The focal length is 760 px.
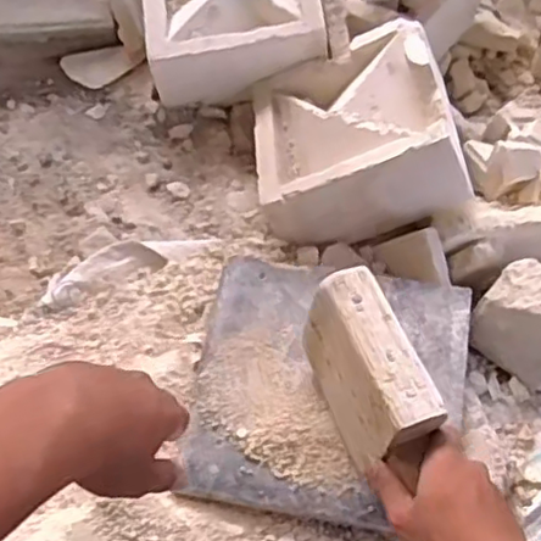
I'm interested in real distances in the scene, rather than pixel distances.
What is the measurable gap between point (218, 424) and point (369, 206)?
10.84 inches

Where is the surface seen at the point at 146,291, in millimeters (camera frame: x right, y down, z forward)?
(-125, 23, 765)

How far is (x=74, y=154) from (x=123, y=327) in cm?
26.8

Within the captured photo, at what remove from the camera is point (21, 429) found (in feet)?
1.065

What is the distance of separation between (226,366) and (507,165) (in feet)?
1.234

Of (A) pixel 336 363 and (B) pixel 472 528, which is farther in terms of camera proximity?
(A) pixel 336 363

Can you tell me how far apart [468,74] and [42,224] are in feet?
1.797

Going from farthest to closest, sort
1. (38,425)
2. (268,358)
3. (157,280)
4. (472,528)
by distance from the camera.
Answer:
(157,280) > (268,358) > (472,528) > (38,425)

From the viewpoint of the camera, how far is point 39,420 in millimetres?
334

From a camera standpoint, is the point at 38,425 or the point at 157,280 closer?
the point at 38,425

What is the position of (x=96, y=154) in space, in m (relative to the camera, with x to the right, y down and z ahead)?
(-0.204, -0.135, 0.905)

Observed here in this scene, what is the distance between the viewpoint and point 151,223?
838 mm

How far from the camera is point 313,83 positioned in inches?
34.94

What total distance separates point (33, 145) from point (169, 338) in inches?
13.44

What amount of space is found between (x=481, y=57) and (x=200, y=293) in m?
0.521

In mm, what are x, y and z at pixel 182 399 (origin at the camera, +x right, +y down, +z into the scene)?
(-80, 117, 677)

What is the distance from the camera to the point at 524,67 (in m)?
1.007

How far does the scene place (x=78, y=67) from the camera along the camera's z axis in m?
0.945

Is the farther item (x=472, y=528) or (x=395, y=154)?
(x=395, y=154)

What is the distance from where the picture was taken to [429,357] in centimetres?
70.5

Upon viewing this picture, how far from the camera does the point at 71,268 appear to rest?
79.1cm

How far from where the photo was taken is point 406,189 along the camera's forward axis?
0.763 meters

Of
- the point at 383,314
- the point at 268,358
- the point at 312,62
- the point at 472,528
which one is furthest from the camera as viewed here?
the point at 312,62
